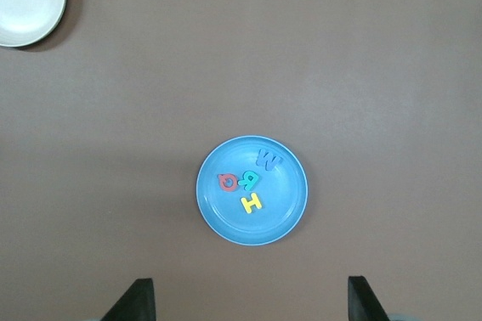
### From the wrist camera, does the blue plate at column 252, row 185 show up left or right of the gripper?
Left, judging by the image.

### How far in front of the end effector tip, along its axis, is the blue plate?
Still 434 mm.

